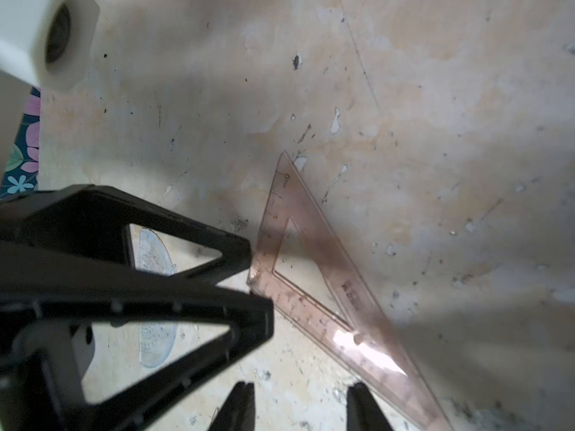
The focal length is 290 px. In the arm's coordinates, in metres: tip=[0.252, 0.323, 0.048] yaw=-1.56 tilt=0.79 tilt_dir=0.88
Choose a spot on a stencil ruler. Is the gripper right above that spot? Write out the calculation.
Stencil ruler: pixel (358, 339)
Where the gripper would land: (352, 358)
Gap right in the image: about 0.002 m
Gap up in the image: about 0.009 m
Image right, in the arm's axes = (cos(yaw), sin(yaw)) = (cos(-1.56), sin(-1.56)) = (0.011, -1.000)
Image up, in the arm's axes = (-sin(yaw), cos(yaw)) = (1.000, 0.011)
Move = gap right * image right + gap up * image up = 0.002 * (0.011, -1.000) + 0.009 * (1.000, 0.011) = (0.009, -0.002) m
New position = tip + move = (0.252, 0.323) + (0.009, -0.002) = (0.261, 0.321) m
Distance to move = sqrt(0.009^2 + (-0.002)^2) = 0.009 m
Lined up (within 0.02 m)? 0.009 < 0.02, so yes
